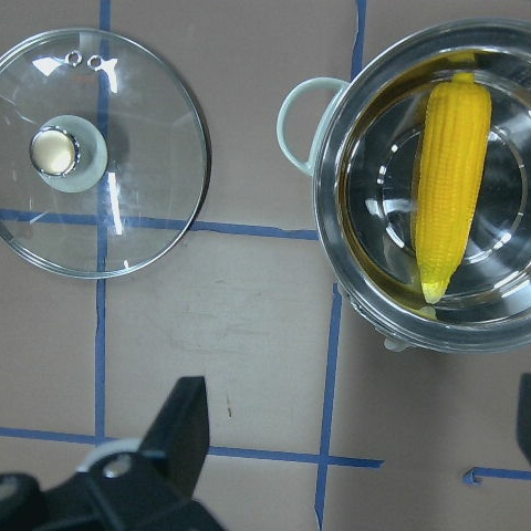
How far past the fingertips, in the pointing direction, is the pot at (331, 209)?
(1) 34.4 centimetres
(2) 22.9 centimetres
(2) 22.9 centimetres
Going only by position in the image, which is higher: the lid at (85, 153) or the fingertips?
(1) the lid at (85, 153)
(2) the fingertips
(1) the lid at (85, 153)
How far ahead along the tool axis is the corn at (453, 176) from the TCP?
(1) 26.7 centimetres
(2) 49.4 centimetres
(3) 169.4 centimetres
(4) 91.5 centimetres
(1) 26.7 centimetres
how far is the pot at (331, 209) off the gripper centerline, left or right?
left 1.2 centimetres
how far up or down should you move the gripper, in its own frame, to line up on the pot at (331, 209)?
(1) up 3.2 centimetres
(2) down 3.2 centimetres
(1) up 3.2 centimetres
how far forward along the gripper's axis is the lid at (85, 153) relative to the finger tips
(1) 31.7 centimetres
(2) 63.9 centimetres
(1) 31.7 centimetres
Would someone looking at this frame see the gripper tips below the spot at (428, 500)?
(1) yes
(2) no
(2) no
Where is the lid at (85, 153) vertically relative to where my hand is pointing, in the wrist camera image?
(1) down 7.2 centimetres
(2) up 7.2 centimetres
(2) up 7.2 centimetres
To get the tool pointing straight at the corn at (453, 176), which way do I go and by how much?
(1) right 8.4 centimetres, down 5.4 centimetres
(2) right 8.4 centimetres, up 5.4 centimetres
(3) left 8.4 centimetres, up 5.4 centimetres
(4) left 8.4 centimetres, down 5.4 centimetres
(2) right 8.4 centimetres, up 5.4 centimetres
